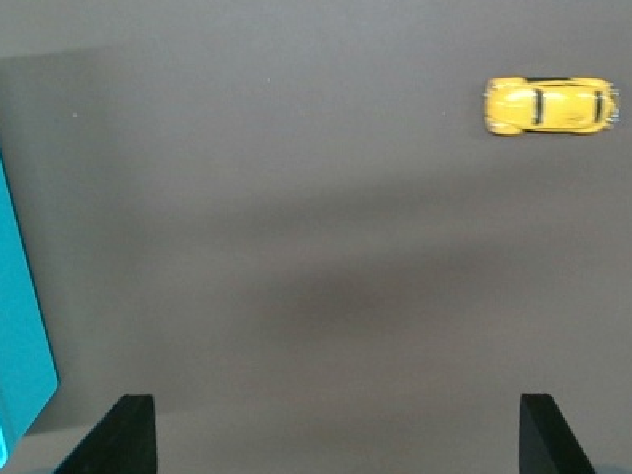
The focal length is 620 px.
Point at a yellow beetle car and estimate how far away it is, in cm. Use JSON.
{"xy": [549, 106], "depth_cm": 49.3}
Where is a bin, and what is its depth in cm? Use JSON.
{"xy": [0, 264], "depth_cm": 49.8}
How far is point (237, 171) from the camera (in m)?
0.532
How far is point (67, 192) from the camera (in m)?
0.533
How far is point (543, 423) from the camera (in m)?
0.132
